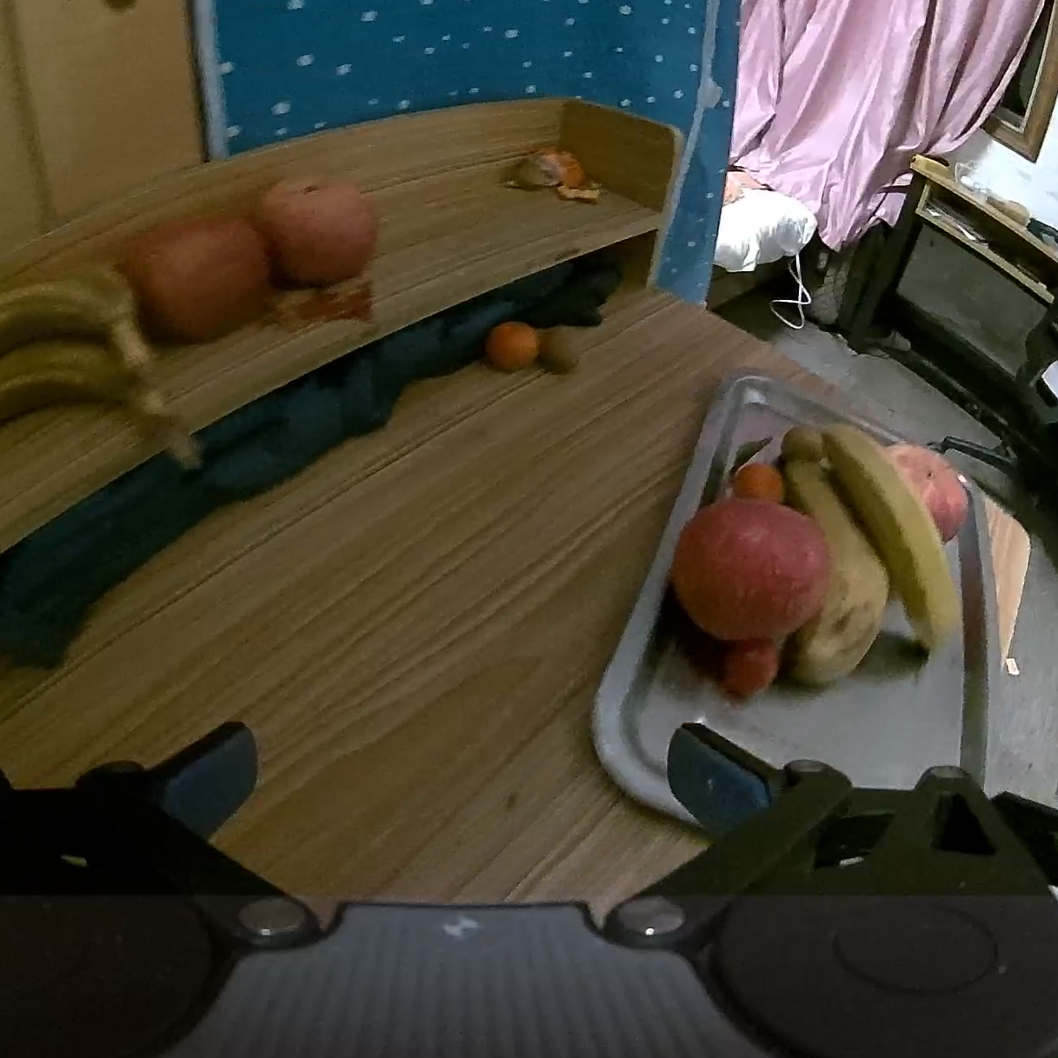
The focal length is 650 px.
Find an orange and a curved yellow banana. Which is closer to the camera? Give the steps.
Orange: pixel (512, 345), depth ≈ 37.3 cm
Curved yellow banana: pixel (92, 302), depth ≈ 22.7 cm
Depths: 22.7 < 37.3
Answer: curved yellow banana
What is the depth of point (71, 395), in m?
0.24
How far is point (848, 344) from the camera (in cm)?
183.3
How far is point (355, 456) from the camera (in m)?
0.34
